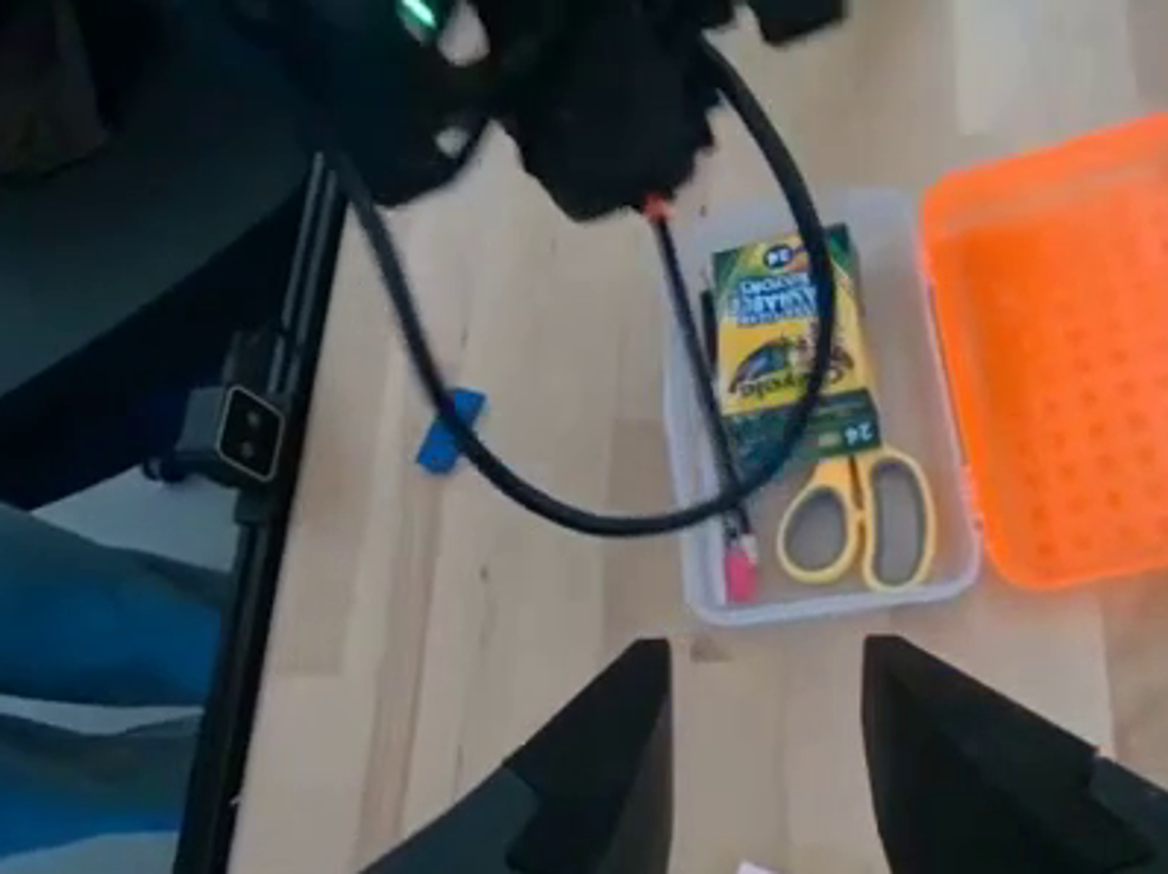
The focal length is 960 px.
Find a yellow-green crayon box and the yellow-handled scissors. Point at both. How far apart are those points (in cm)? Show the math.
Yellow-green crayon box: at (764, 285), depth ≈ 47.3 cm
Yellow-handled scissors: at (861, 511), depth ≈ 45.1 cm
Difference in the image plane ≈ 12.1 cm
Depth difference = 47.3 - 45.1 = 2.2 cm
Straight-line distance = √(difference in the image plane² + depth difference²) = √(12.1² + 2.2²) = 12.3 cm
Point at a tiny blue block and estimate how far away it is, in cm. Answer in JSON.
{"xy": [432, 461], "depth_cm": 52.0}
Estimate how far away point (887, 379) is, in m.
0.476
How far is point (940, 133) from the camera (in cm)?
52.4
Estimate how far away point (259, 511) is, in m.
0.533
